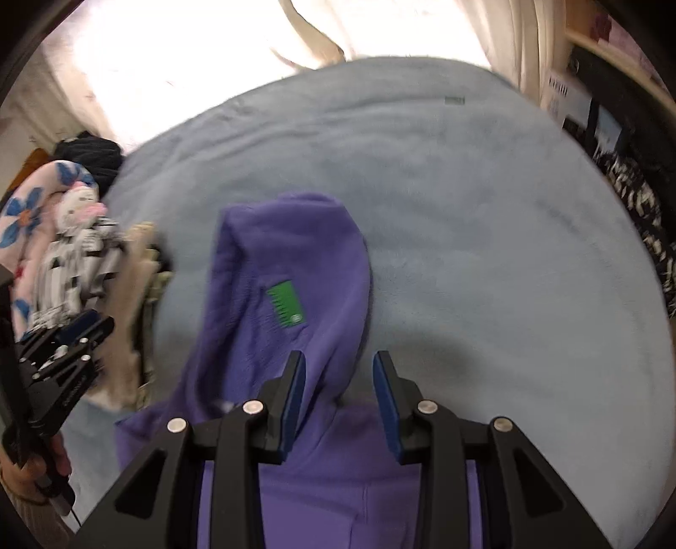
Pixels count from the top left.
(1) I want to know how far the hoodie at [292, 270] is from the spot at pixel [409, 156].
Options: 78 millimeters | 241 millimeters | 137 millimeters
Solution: 241 millimeters
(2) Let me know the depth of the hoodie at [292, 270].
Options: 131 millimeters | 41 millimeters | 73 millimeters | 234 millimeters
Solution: 234 millimeters
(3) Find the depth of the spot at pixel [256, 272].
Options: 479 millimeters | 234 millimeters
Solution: 234 millimeters
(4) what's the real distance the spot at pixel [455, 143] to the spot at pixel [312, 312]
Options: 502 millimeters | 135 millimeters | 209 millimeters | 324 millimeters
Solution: 324 millimeters
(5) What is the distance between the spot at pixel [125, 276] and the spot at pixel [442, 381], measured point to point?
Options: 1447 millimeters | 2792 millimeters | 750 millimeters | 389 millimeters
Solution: 389 millimeters
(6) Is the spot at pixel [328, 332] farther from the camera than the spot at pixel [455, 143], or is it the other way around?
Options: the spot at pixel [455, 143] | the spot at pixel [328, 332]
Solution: the spot at pixel [455, 143]
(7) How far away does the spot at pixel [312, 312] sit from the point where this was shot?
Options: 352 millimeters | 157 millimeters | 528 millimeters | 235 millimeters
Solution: 235 millimeters
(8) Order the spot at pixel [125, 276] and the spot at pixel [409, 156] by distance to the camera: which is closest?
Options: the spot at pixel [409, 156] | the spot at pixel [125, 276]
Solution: the spot at pixel [125, 276]
